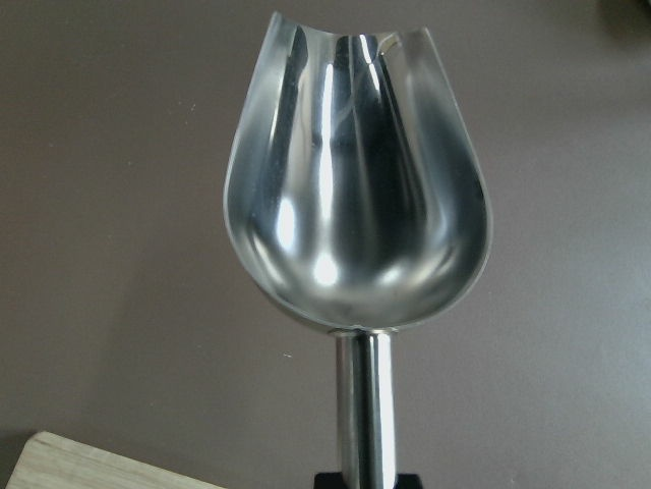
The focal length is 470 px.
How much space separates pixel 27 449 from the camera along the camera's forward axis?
0.889 feet

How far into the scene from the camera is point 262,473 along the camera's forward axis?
30.9 cm

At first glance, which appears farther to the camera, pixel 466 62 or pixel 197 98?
pixel 466 62

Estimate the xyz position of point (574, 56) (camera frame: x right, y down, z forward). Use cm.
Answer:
(20.8, -15.7, 39.4)

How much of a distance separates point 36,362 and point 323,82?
247 mm

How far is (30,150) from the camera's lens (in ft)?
1.00

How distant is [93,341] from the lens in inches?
11.76

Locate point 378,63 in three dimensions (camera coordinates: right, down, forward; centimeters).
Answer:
(2.3, -7.7, 20.3)

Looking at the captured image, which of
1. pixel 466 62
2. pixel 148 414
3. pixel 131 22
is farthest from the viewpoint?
pixel 466 62

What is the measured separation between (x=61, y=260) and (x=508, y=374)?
32.0 cm

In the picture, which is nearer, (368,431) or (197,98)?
(368,431)

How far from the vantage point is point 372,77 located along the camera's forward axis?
0.653ft

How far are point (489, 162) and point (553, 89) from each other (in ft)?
0.29

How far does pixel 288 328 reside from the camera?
32.3cm

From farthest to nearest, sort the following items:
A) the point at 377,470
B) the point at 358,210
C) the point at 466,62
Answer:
the point at 466,62 > the point at 358,210 > the point at 377,470

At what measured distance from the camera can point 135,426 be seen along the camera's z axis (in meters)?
0.30

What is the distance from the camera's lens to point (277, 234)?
0.17 m

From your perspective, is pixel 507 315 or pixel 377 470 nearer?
pixel 377 470

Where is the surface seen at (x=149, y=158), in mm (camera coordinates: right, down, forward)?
(-120, -57, 319)

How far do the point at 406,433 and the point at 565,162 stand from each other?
24.6 cm

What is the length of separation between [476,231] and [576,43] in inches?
11.74

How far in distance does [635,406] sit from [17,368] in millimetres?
442

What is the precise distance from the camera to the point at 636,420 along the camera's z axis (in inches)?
14.38
